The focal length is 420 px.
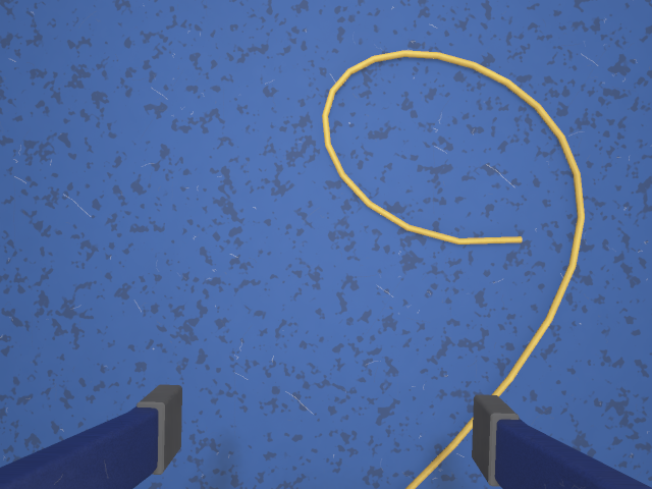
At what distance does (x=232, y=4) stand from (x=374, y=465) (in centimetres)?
26.4

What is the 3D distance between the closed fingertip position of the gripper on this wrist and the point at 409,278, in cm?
10.7

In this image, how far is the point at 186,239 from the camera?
0.230 metres

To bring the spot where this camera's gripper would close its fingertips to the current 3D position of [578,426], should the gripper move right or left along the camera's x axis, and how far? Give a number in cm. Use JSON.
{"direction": "right", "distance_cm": 13.6}

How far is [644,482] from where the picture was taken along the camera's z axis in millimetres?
224

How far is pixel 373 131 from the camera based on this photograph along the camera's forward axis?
0.227 m

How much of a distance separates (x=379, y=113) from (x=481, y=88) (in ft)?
0.185

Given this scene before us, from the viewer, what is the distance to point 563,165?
8.81 inches

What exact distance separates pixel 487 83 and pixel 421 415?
183 millimetres

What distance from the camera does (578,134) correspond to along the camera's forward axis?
0.733ft

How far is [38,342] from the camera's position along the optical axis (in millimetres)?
234

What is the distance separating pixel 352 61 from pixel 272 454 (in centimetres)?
22.0

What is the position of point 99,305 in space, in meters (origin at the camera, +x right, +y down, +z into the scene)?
(-0.126, 0.034, 0.232)

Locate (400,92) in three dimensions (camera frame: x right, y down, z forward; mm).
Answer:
(41, -83, 226)

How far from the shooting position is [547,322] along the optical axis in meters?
0.221

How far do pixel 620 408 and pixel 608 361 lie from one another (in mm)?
26

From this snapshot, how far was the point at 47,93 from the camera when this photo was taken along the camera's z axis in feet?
0.761

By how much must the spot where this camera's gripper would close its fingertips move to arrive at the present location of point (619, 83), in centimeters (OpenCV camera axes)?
(15.7, -14.5, 8.4)

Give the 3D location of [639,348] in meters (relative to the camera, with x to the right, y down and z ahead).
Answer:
(0.168, 0.056, 0.223)

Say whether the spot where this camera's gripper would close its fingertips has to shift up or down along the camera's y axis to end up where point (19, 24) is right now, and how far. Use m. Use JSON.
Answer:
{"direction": "up", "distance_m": 0.181}

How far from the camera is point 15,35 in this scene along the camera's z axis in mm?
232

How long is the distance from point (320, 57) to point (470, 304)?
0.515 ft
